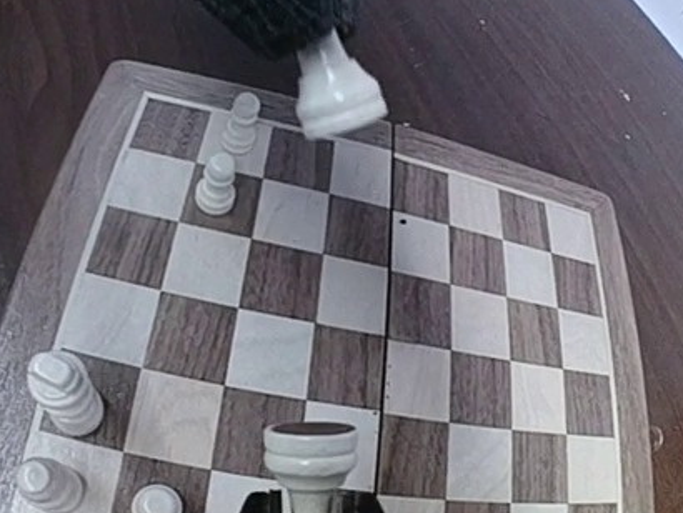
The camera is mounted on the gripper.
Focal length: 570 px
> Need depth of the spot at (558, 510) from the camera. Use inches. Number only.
8
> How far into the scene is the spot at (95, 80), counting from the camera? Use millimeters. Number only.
265
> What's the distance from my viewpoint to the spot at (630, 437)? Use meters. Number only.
0.24
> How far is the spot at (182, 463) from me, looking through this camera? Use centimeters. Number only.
18
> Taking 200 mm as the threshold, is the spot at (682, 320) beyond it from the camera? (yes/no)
Yes.
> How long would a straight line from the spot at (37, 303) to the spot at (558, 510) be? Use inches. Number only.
9
